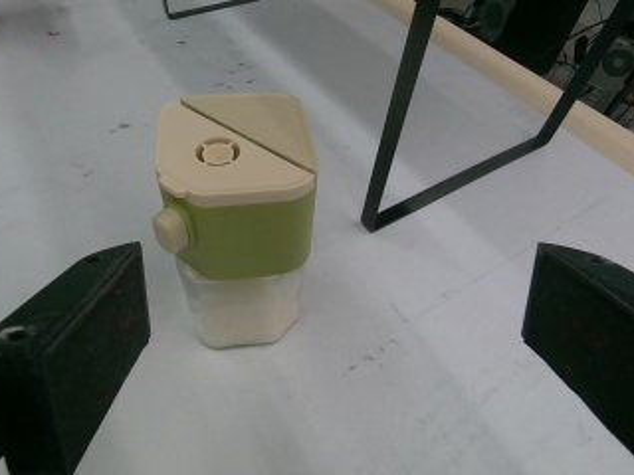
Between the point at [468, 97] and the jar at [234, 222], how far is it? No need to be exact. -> About 34 cm
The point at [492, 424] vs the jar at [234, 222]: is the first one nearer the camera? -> No
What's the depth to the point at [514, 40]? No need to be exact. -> About 153 cm
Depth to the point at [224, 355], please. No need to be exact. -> About 24 cm
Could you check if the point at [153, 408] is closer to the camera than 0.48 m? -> Yes
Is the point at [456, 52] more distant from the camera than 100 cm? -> No
